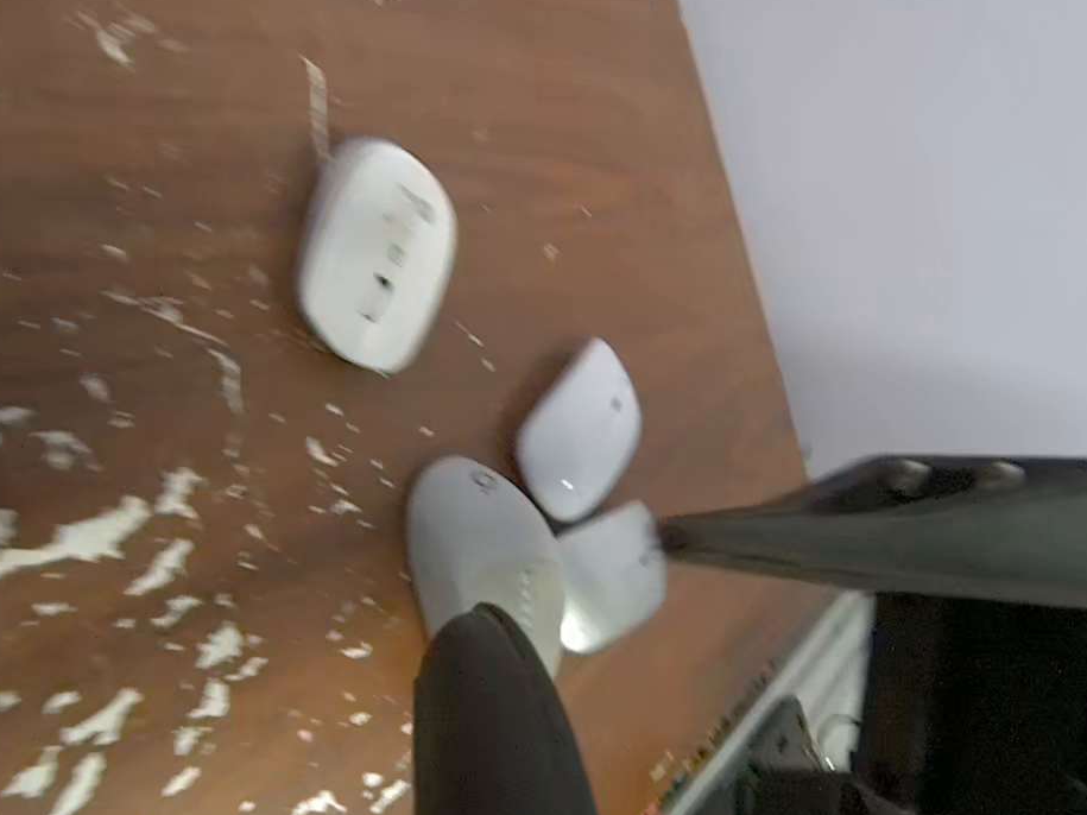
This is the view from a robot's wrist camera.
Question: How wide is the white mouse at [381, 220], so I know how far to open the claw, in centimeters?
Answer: Somewhere near 6.4 centimeters.

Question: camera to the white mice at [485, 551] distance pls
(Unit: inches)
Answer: About 12.8 inches from the camera.

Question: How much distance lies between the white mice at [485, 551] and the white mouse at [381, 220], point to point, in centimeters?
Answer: About 13.1 centimeters.

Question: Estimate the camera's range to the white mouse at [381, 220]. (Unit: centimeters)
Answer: It's roughly 31.9 centimeters from the lens.

